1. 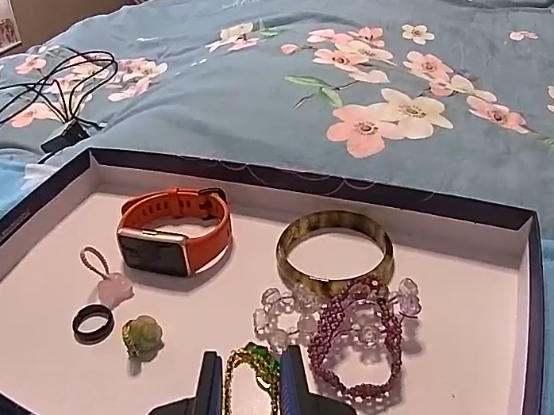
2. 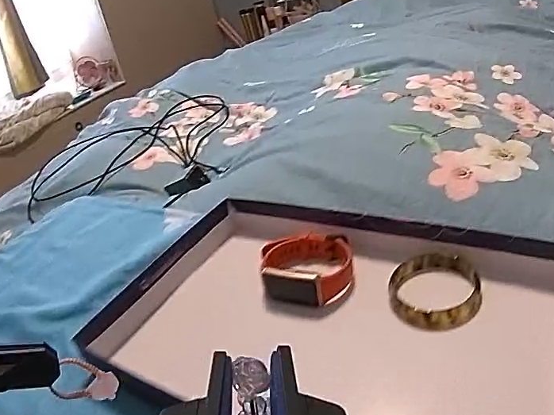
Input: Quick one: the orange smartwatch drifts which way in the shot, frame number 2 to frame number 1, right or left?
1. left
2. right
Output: 1.
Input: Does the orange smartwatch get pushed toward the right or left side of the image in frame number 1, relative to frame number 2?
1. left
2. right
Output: 1.
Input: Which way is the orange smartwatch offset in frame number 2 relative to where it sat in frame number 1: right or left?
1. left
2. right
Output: 2.
